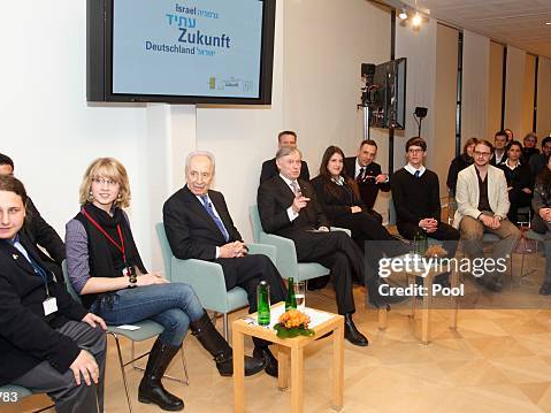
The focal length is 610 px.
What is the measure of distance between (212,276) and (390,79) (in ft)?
13.6

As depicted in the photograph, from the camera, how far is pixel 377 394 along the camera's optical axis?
11.4ft

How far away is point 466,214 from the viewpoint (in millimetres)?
5624

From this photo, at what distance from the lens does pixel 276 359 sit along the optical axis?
12.6ft

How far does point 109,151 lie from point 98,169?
1.36 metres

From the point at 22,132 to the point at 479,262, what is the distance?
4035 mm

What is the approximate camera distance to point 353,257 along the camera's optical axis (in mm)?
4542

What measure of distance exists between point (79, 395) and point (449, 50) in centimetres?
926

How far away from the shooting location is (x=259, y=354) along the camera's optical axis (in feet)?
12.5

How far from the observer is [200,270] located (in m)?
3.86

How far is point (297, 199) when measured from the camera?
465 centimetres

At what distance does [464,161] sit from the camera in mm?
7172

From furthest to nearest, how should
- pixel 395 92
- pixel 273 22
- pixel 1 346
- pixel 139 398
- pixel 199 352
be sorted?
pixel 395 92
pixel 273 22
pixel 199 352
pixel 139 398
pixel 1 346

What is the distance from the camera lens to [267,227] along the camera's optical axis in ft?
15.5

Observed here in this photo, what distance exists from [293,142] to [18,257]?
337 cm

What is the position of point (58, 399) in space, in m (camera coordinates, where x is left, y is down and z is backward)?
(0.90, 0.80, -2.55)

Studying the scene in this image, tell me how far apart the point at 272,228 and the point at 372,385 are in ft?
5.10

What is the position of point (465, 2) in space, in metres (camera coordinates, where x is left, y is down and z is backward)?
(-2.55, -2.74, -8.06)

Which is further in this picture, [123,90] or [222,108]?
[222,108]

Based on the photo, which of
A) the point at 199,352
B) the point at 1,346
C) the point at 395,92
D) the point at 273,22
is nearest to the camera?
the point at 1,346

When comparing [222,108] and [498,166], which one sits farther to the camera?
[498,166]

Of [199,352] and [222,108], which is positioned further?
[222,108]

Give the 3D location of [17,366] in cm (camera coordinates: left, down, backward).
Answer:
(104, 64, -250)
